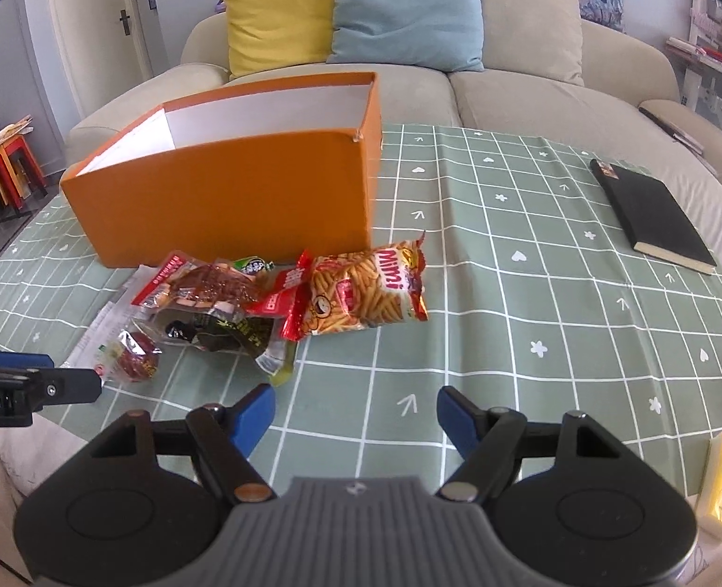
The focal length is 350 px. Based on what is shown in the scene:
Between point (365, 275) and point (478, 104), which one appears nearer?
point (365, 275)

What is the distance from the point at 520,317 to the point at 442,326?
6.2 cm

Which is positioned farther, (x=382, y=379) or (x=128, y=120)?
(x=128, y=120)

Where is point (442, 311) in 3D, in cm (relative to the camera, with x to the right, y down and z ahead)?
(5.9, 1.3, 25.1)

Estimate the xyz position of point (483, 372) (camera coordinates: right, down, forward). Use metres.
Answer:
(0.079, 0.050, 0.214)

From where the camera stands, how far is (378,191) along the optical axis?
1.216 ft

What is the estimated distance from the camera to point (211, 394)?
0.701 feet

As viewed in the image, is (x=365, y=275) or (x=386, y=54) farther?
(x=386, y=54)

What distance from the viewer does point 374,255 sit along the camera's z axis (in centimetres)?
24.1

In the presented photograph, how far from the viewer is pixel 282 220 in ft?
0.847

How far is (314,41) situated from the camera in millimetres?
875

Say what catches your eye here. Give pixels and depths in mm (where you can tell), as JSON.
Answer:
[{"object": "yellow packet", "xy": [719, 485]}, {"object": "orange Mimi stick-snack bag", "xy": [367, 288], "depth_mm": 218}, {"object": "black notebook", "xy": [653, 217], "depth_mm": 316}, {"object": "beige sofa", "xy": [527, 86], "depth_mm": 682}]

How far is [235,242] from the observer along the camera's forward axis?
0.277 m

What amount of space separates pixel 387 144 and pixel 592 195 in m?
0.286

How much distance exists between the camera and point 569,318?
240mm

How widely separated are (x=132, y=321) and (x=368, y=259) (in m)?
0.175

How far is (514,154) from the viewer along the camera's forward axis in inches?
17.21

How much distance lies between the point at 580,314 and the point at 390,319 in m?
0.159
